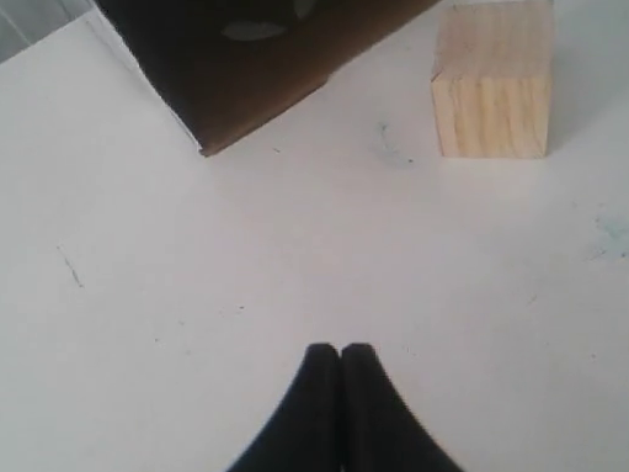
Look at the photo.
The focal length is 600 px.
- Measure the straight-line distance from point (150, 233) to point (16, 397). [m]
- roughly 0.12 m
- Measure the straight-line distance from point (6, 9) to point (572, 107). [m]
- roughly 0.50 m
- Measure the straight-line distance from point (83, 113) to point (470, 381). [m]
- roughly 0.35 m
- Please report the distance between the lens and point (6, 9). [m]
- roughly 0.56 m
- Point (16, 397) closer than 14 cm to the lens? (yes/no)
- no
